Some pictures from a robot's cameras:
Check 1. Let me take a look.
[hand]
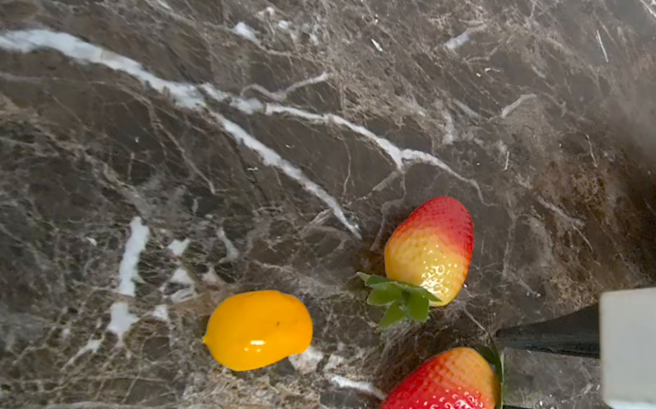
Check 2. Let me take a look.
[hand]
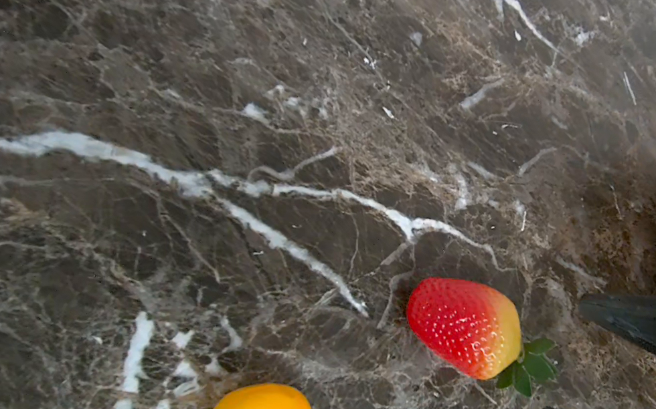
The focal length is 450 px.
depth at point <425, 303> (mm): 206
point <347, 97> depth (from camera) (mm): 231
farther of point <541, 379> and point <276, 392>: point <541, 379>
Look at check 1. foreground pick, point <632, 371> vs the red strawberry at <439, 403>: point <632, 371>
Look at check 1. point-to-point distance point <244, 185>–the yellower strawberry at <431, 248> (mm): 84
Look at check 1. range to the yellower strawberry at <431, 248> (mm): 195
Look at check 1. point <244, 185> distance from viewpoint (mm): 199
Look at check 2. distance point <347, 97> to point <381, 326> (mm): 108
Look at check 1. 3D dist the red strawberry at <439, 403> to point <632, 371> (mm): 91
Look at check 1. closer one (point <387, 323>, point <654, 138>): point <387, 323>
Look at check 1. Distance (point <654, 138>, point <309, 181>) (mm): 328
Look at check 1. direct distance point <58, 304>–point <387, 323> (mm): 119
